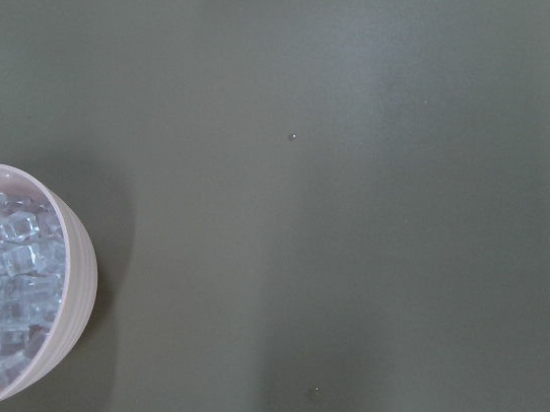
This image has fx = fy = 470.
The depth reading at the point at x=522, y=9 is 16.4 inches.
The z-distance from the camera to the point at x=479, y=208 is 15.1 inches.
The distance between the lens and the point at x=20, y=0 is 22.6 inches.
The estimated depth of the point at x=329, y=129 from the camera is 17.1 inches.
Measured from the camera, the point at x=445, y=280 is 14.9 inches away.
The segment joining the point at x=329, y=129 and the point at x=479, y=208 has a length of 5.8 inches.
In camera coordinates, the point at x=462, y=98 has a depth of 16.2 inches.
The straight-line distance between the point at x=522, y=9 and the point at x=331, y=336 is 13.3 inches.
